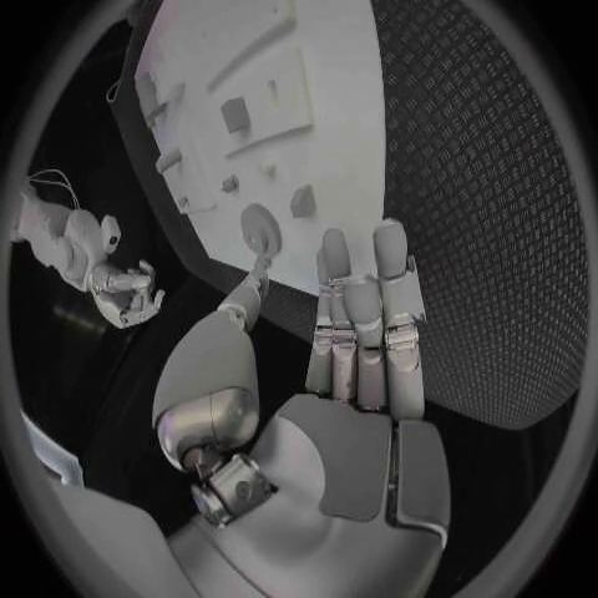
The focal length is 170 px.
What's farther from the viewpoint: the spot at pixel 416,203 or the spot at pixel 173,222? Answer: the spot at pixel 173,222
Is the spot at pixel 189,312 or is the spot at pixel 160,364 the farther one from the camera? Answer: the spot at pixel 189,312
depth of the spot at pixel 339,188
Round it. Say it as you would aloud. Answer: thirteen centimetres
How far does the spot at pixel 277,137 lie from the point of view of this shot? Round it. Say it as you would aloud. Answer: twelve centimetres
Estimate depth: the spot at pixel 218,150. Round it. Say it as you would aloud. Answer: fifteen centimetres
